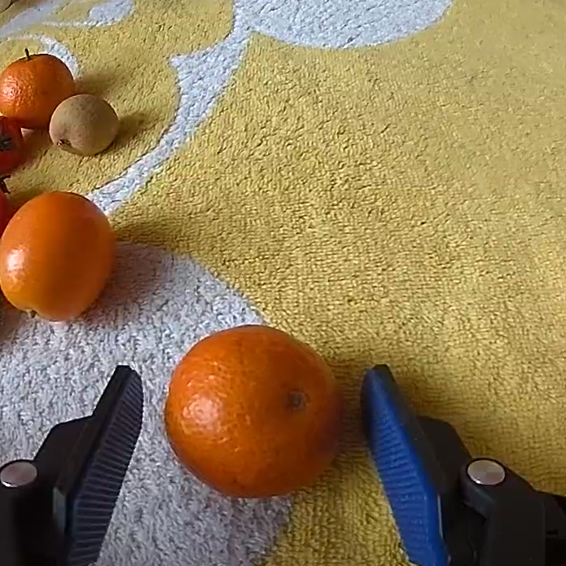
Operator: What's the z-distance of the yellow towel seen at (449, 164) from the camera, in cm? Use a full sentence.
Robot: The distance from the camera to the yellow towel seen at (449, 164) is 16.8cm.
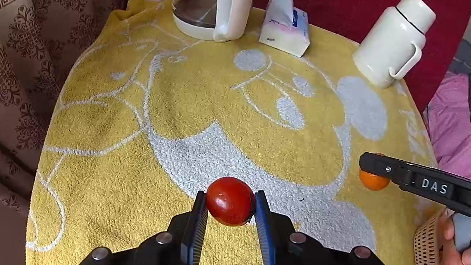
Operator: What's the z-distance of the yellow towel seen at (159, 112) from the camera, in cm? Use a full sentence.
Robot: The distance from the camera to the yellow towel seen at (159, 112) is 27.0cm.
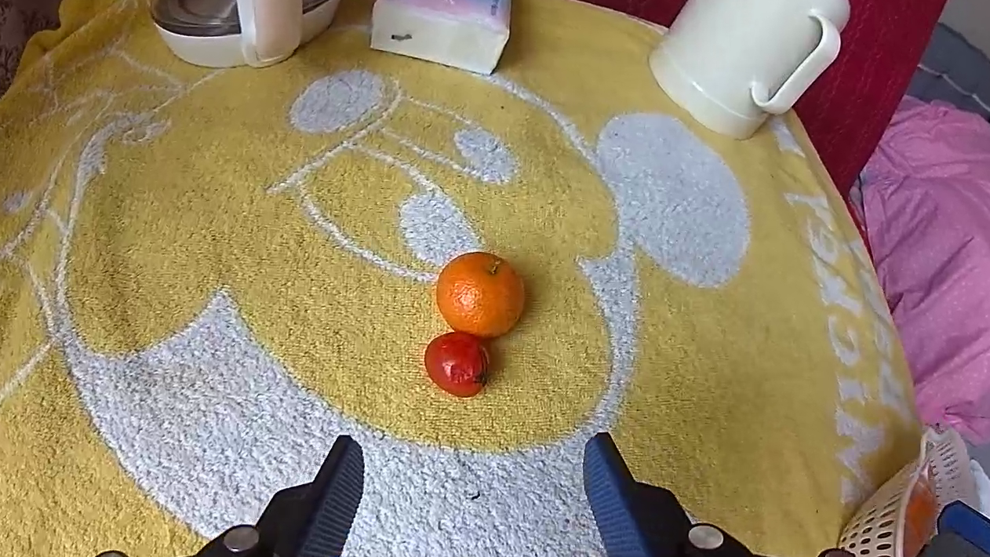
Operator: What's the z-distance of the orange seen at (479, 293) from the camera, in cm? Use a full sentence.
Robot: The distance from the camera to the orange seen at (479, 293) is 21.1cm.
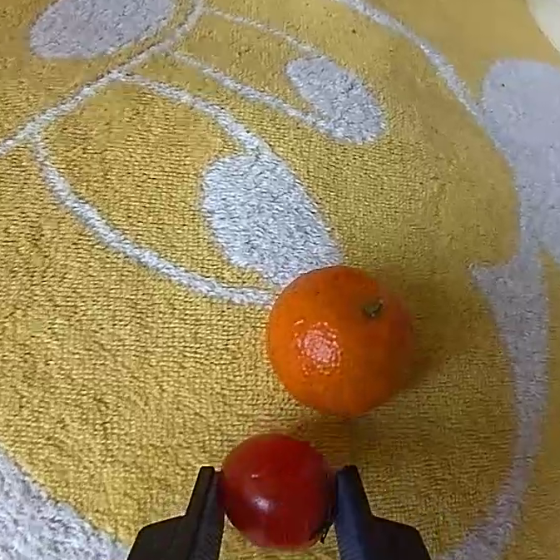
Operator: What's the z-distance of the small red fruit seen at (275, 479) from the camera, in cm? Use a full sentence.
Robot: The distance from the camera to the small red fruit seen at (275, 479) is 11.0cm.
